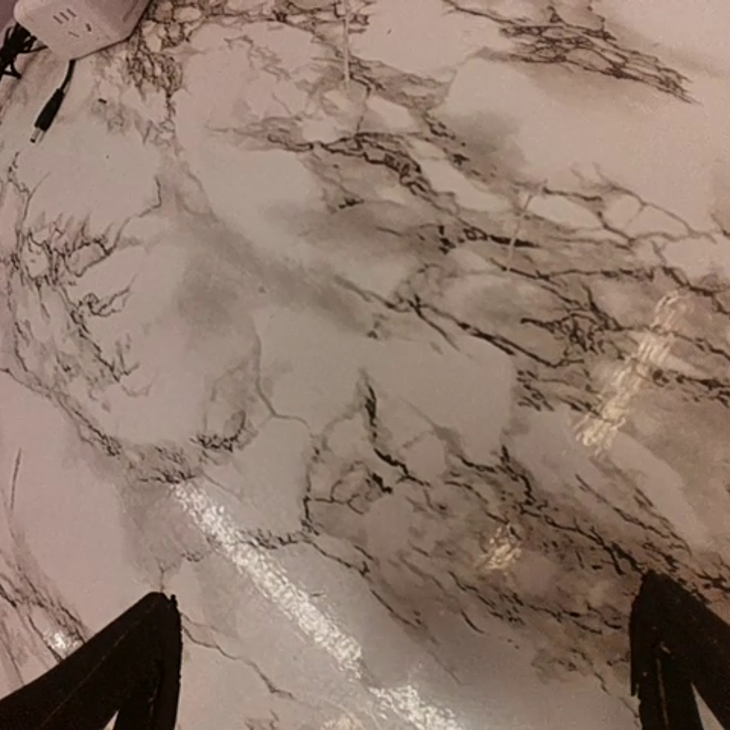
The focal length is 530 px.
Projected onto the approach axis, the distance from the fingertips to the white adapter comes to 0.211 m.
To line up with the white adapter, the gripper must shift left.
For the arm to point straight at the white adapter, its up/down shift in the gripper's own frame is 0.159 m up.
